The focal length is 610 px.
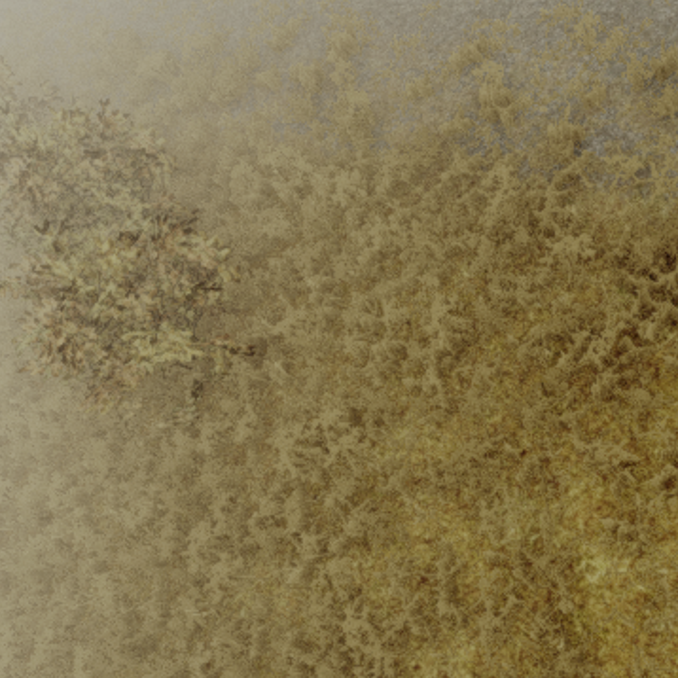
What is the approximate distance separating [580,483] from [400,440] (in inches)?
83.7

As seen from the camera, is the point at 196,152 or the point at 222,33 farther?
the point at 222,33

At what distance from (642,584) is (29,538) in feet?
28.1

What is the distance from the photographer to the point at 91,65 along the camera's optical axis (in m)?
13.7

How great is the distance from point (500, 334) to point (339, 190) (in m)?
3.10

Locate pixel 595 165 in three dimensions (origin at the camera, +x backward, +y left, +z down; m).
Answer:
(-7.09, -3.05, -2.03)

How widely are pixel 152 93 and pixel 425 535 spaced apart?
10567 millimetres

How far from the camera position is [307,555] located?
266 inches

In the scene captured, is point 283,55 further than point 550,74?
Yes

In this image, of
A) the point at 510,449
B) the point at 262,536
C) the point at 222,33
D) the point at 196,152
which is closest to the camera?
the point at 510,449

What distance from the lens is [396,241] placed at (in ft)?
26.6

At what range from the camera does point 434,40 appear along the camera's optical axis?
30.2ft

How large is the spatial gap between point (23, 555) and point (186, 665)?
3.36 meters

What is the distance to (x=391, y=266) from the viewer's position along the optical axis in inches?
325

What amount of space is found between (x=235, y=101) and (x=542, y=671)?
33.1ft

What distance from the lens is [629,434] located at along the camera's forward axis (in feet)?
19.3

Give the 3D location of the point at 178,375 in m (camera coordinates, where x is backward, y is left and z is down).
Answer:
(-9.01, 2.30, 0.57)

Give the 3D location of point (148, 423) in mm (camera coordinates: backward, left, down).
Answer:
(-9513, 2896, 1329)

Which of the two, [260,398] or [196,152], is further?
[196,152]

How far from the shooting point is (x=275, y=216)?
30.8 ft

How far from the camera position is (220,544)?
7.66 meters

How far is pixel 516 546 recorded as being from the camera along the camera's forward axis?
6025 mm

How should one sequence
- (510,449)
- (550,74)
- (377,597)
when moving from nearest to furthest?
(510,449)
(377,597)
(550,74)
